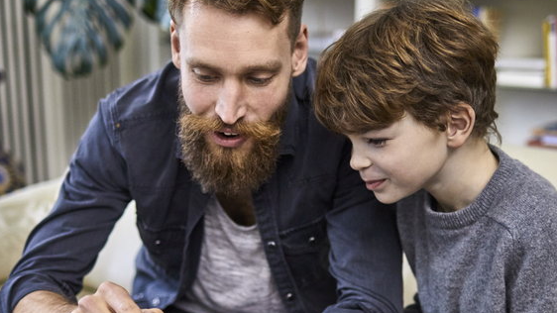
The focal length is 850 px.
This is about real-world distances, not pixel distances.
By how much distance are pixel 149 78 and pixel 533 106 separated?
1.89 metres

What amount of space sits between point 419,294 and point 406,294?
273mm

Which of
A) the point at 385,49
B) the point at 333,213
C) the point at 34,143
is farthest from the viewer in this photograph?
the point at 34,143

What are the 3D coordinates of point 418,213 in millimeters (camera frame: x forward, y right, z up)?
(1369, 227, -92)

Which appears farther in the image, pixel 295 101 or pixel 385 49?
pixel 295 101

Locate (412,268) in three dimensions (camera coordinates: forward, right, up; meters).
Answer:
(1.44, 0.23, -0.19)

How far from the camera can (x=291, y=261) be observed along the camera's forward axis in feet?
4.87

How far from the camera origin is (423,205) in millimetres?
1353

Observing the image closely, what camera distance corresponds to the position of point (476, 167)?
4.08ft

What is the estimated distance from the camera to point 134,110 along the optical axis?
150cm

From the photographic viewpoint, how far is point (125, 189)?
5.04 ft

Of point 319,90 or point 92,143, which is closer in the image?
point 319,90

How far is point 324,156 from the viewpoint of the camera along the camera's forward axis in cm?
143

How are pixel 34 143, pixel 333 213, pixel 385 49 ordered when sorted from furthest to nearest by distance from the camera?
pixel 34 143 > pixel 333 213 > pixel 385 49

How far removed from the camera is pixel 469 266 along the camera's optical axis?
125 centimetres

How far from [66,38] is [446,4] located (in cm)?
205

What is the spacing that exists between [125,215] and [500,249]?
107cm

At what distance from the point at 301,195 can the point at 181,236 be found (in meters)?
0.24

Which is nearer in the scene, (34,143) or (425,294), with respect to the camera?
(425,294)

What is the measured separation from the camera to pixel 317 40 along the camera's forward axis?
3119 mm

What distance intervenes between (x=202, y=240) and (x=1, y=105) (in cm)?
193

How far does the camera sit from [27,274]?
4.64 ft

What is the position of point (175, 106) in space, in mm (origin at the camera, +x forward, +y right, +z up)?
(1516, -179, 87)
